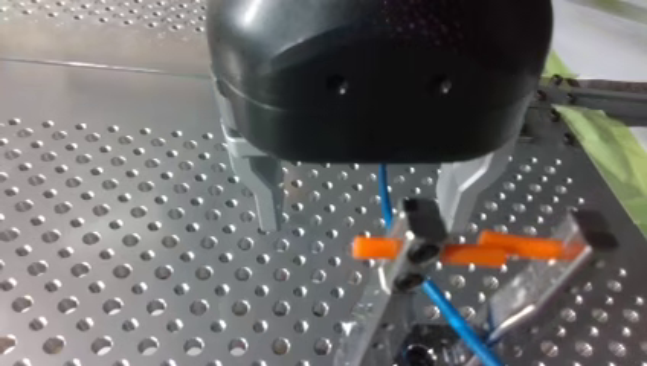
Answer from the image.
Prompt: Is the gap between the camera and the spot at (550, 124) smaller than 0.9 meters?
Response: yes

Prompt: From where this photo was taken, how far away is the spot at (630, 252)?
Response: 0.301 meters

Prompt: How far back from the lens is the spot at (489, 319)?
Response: 0.088 meters

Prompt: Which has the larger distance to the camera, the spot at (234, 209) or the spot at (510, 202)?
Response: the spot at (510, 202)

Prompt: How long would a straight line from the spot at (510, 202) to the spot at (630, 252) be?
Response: 0.080 meters

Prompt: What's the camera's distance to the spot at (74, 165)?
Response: 0.279 meters

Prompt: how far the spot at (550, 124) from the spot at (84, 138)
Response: 0.353 meters

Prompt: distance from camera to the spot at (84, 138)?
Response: 0.296 meters

